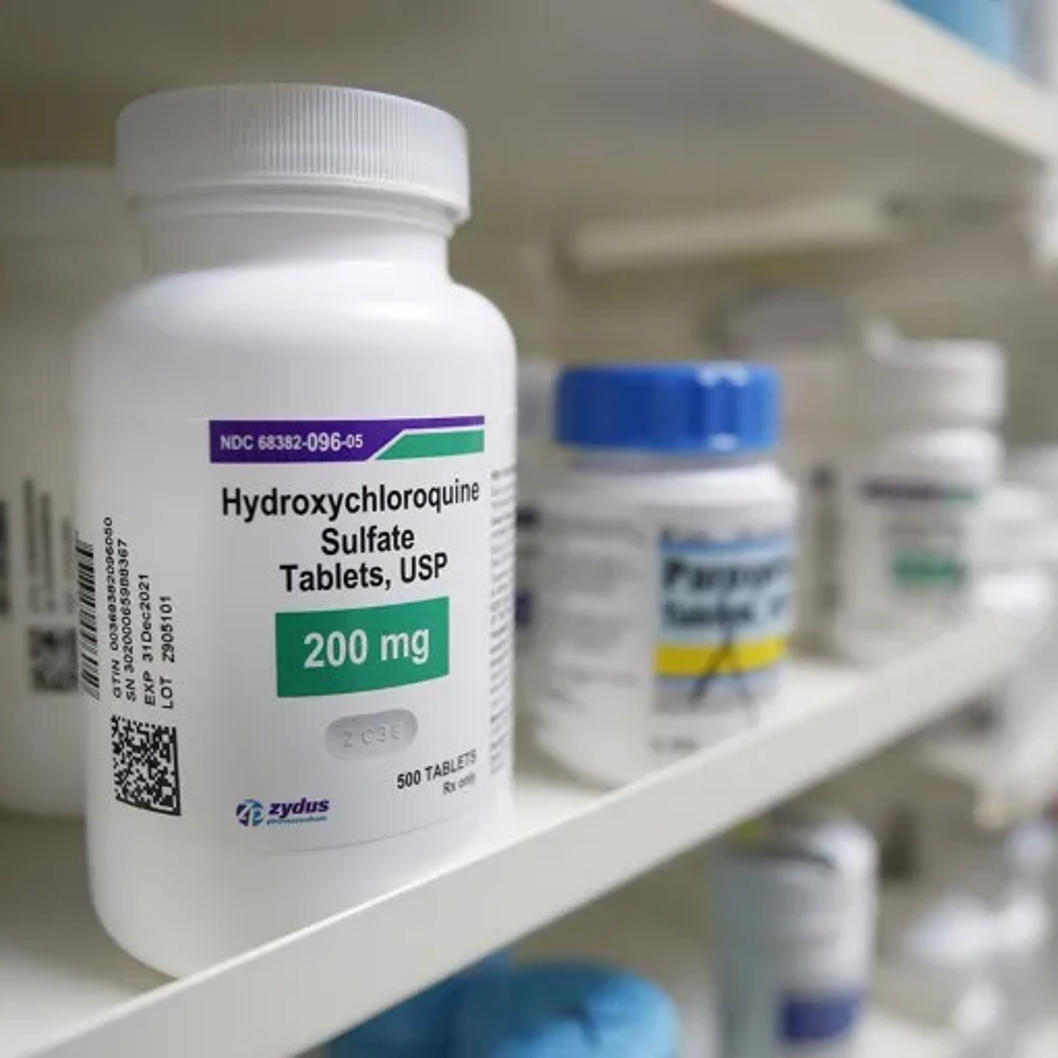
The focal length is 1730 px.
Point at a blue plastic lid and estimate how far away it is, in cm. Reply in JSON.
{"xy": [669, 408], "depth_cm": 35.9}
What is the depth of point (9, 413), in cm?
34.1
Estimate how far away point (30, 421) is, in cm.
34.1
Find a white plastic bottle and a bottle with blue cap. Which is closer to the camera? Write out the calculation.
White plastic bottle: pixel (292, 520), depth ≈ 27.1 cm
Bottle with blue cap: pixel (661, 566), depth ≈ 35.6 cm
Compare the depths: 27.1 < 35.6
Closer: white plastic bottle
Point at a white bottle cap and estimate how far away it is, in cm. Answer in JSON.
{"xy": [292, 143], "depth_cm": 27.5}
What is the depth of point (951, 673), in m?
0.471
